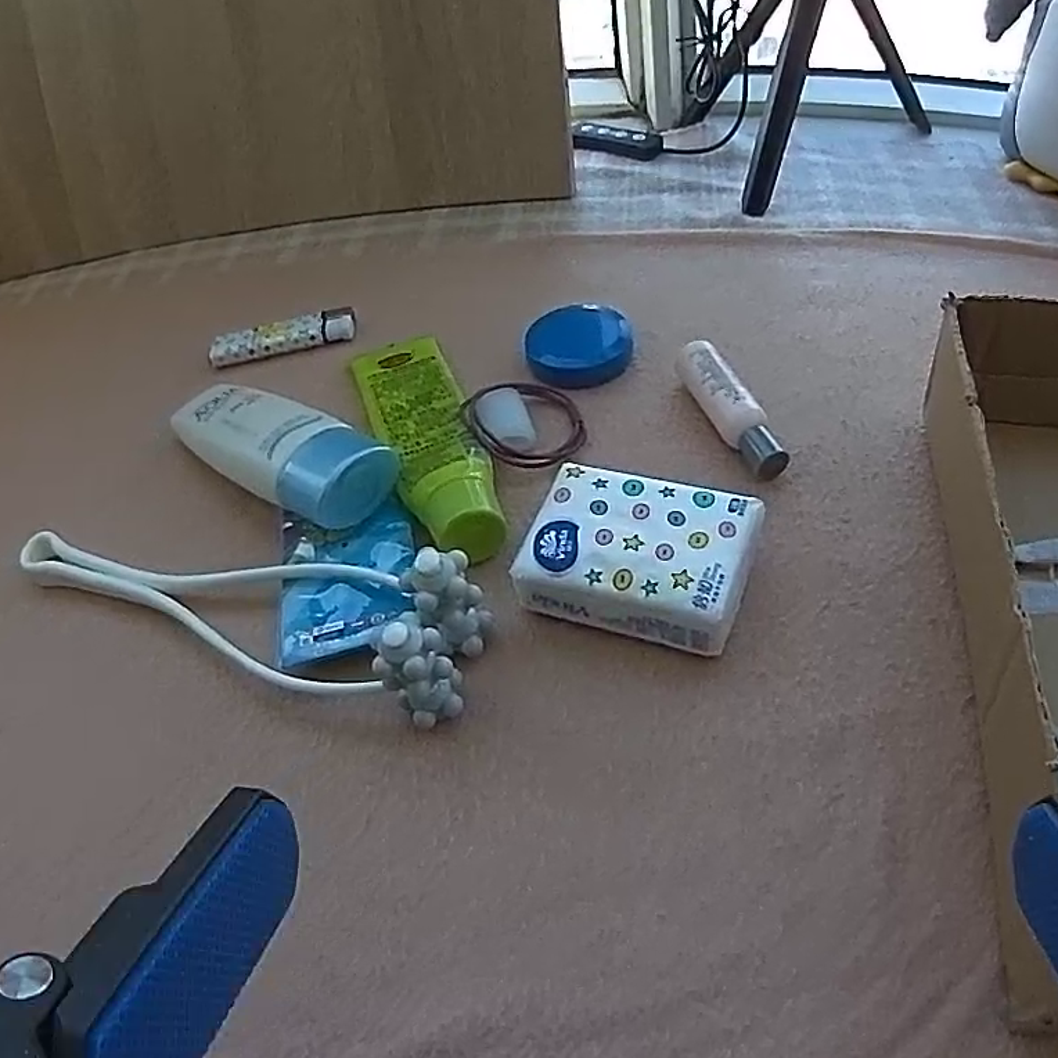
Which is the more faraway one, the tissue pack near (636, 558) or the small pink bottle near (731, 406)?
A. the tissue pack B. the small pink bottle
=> B. the small pink bottle
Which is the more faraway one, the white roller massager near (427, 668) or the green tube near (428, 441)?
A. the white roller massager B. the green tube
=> B. the green tube
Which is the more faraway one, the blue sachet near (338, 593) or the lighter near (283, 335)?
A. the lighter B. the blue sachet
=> A. the lighter
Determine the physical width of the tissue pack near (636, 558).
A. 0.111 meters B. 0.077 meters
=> B. 0.077 meters
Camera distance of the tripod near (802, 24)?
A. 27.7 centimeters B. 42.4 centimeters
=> B. 42.4 centimeters
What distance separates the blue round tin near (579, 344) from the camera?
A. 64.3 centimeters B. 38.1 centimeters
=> B. 38.1 centimeters
